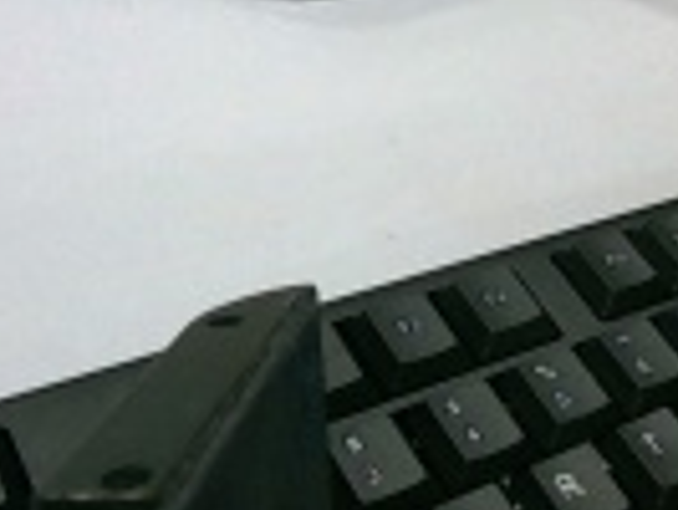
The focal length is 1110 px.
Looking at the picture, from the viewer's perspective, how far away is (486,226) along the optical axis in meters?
0.255

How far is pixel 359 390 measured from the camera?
0.190 m

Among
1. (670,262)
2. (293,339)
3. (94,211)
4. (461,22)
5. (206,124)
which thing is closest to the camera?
(293,339)

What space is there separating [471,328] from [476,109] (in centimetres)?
10.1

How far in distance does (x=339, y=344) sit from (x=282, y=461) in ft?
0.330

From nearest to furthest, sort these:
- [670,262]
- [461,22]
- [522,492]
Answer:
[522,492] < [670,262] < [461,22]

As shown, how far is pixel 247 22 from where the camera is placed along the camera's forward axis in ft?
0.991

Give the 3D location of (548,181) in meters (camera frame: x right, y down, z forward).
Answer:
(0.052, -0.018, 0.270)

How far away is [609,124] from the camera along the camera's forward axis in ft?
0.953

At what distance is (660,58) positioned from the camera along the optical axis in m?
0.318

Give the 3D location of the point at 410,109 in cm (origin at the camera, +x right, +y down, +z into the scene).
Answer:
(1.9, -3.7, 28.4)

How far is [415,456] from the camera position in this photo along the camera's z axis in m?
0.184

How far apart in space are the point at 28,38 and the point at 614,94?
0.149 metres

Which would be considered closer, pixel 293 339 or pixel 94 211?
pixel 293 339

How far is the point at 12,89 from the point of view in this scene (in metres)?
0.271

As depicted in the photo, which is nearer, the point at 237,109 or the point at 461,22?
the point at 237,109

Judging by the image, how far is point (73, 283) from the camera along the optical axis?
9.05 inches

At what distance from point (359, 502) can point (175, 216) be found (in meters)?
0.094

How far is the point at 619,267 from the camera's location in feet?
0.706

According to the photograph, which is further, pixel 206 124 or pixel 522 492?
pixel 206 124

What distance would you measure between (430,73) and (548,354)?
11.9 cm

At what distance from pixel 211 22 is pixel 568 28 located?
102 mm

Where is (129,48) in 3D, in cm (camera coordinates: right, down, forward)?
(-4.9, -5.0, 28.8)
